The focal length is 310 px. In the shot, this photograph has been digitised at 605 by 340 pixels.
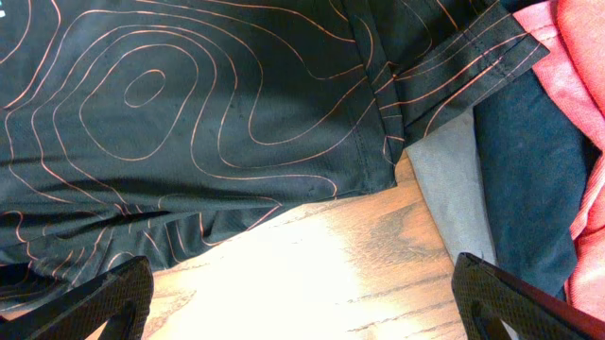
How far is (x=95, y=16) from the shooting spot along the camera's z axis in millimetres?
189

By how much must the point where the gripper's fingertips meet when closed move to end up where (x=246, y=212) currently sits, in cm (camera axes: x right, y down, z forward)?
(-3.5, -0.6, 10.7)

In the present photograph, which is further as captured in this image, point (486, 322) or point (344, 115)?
point (344, 115)

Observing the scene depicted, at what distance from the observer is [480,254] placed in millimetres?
191

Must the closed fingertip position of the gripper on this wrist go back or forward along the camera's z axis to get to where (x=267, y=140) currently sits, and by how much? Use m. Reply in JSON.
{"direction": "forward", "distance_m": 0.092}

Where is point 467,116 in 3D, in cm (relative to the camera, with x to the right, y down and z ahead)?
(10.0, -3.1, 18.2)

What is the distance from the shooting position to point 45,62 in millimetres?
195

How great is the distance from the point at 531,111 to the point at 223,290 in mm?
217

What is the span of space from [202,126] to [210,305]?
128mm

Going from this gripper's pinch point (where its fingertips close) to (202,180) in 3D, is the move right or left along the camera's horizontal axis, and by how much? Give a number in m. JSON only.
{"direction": "left", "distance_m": 0.061}

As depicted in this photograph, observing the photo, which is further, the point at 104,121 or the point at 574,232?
the point at 104,121

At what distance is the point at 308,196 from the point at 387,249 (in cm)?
7.1

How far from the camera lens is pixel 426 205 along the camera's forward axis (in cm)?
20.8

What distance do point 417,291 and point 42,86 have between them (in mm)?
289

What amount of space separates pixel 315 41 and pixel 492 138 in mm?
117

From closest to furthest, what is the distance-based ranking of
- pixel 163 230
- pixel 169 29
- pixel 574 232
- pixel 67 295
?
pixel 67 295, pixel 574 232, pixel 169 29, pixel 163 230

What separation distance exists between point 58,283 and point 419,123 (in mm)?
265

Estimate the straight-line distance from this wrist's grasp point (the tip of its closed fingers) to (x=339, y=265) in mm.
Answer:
127

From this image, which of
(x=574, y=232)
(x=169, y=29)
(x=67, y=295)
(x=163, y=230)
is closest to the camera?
(x=67, y=295)

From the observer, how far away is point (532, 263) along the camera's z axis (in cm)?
16.4

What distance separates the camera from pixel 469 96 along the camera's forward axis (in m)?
0.166

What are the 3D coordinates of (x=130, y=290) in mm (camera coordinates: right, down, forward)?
(-47, 34, 85)

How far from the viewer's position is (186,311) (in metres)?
0.220

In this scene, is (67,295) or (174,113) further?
(174,113)

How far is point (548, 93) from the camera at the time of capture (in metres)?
0.149

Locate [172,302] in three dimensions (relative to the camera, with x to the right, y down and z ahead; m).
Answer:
(-0.091, 0.097, 0.219)

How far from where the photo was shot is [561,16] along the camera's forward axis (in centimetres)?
14.3
